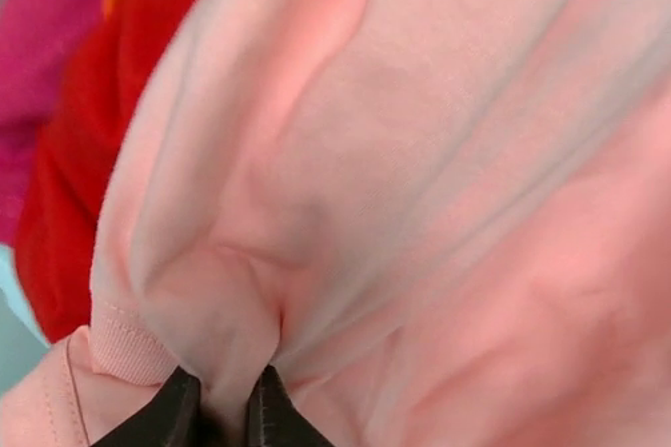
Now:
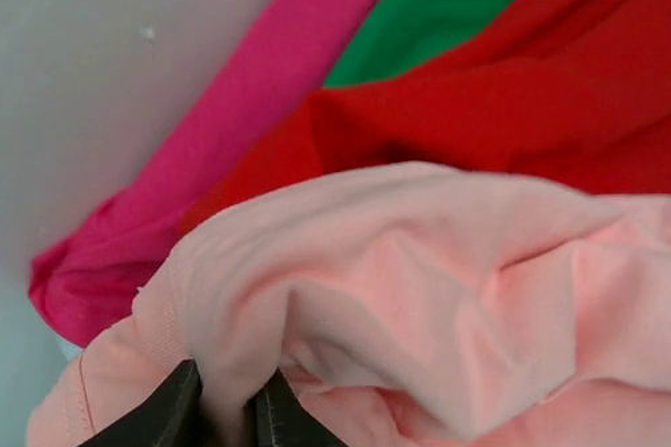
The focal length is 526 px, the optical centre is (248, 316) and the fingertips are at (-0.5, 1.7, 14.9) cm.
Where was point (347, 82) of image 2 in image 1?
out of view
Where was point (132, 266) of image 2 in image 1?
[19, 130]
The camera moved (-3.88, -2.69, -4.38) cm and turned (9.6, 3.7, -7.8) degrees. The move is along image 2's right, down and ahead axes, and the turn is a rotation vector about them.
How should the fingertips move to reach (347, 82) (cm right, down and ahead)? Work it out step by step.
Same point in image 1: out of view, so can't triangulate
Estimated depth ≈ 23.1 cm
Right of the camera = (x − centre x) × depth / focal length = (347 − 248) × 23.1 / 526 = 4.3 cm
Down from the camera = (y − centre y) × depth / focal length = (82 − 316) × 23.1 / 526 = -10.3 cm
From the fingertips = (right, down, depth) − fingertips = (4.3, -10.3, 23.1) − (-0.5, 1.7, 14.9) = (4.8, -12.0, 8.2) cm
Between the fingers? no
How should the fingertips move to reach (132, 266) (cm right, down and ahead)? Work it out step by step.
Same point in image 1: (19, 130)
Lens distortion: small
With the camera's turn undone = (19, 130) rotated by (-9.6, -3.7, 7.8) degrees = (11, 190)
Disparity in x = 11 − 132 = -121 px
Pixels from centre = 11 − 248 = -237 px
Depth = (focal length × move right − pixels from centre × move ahead) / disparity = (526 × (-3.88) − (-237) × (-4.38)) / (-121) = (-2040.88 − 1038.06) / (-121) = -3078.94 / (-121) = 25.4 cm
Right of the camera = (x − centre x) × depth / focal length = (132 − 248) × 25.4 / 526 = -5.6 cm
Down from the camera = (y − centre y) × depth / focal length = (266 − 316) × 25.4 / 526 = -2.4 cm
From the fingertips = (right, down, depth) − fingertips = (-5.6, -2.4, 25.4) − (-0.5, 1.7, 14.9) = (-5.1, -4.1, 10.5) cm
Between the fingers? no
